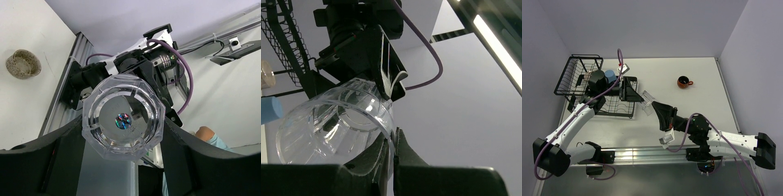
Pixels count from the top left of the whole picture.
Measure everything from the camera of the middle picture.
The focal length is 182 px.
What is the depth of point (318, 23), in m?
0.282
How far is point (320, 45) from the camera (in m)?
0.801
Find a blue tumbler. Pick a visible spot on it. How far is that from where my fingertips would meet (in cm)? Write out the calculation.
Where the fingertips would meet: pixel (392, 132), depth ≈ 14.9 cm
Blue tumbler: pixel (264, 112), depth ≈ 45.0 cm
Forward = object depth - fingertip depth = 45.0 - 14.9 = 30.1 cm
Right of the fingertips ≈ -33.5 cm
Down from the fingertips ≈ -1.2 cm
Straight-line distance = sqrt(forward^2 + right^2 + down^2) = sqrt(30.1^2 + (-33.5)^2 + (-1.2)^2) = 45.1 cm
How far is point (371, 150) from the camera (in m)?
0.097
